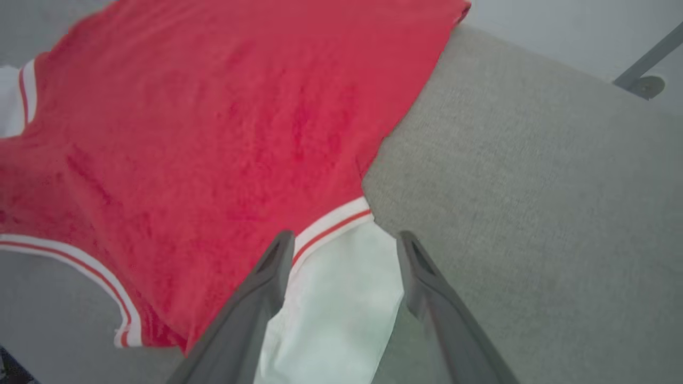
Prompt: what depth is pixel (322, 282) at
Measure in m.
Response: Depth: 0.178 m.

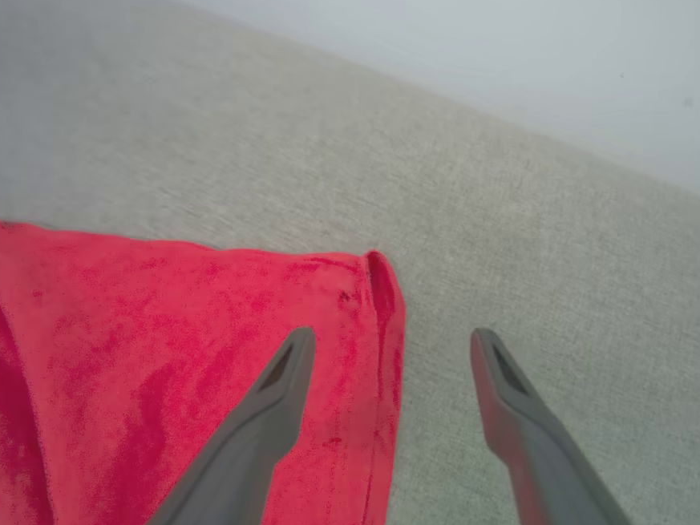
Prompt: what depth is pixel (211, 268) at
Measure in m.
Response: Depth: 0.227 m.

